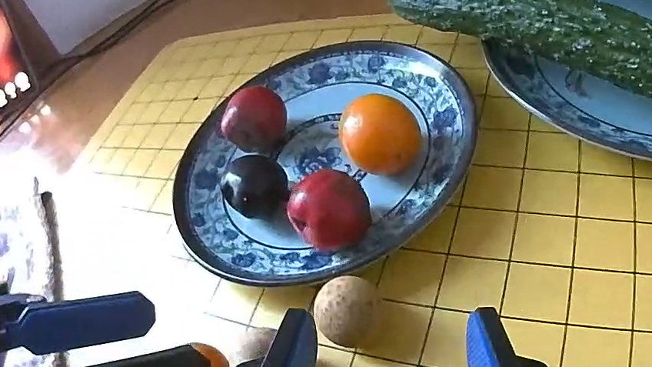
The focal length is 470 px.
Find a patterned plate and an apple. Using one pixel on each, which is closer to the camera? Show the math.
Patterned plate: at (258, 253), depth ≈ 19.1 cm
Apple: at (326, 208), depth ≈ 16.3 cm
Comparison: 16.3 < 19.1
Answer: apple
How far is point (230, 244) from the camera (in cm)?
19.7
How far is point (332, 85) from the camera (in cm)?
25.3
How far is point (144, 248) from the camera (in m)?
0.219
